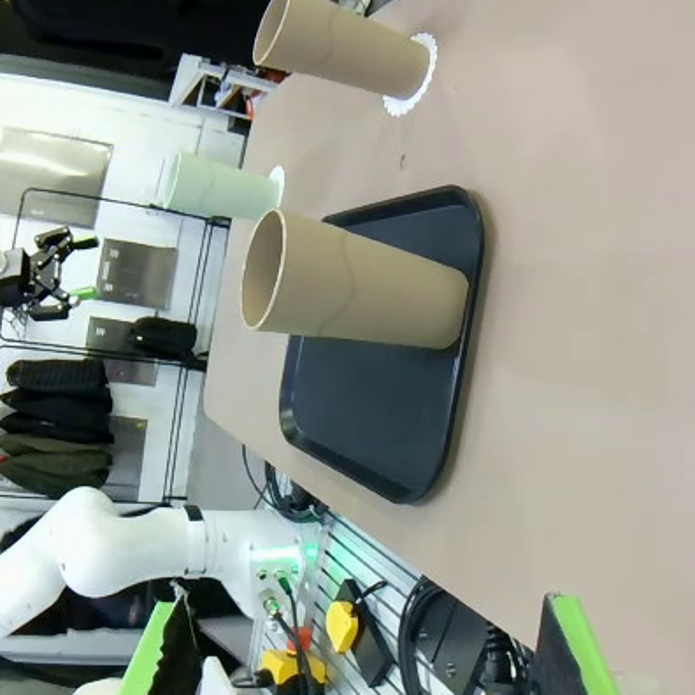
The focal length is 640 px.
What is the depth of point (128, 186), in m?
3.836
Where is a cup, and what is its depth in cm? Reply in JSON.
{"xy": [318, 279], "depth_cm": 40.2}
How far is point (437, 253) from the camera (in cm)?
51.4
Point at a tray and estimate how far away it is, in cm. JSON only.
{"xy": [369, 408], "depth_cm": 59.7}
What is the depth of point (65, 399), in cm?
365.9
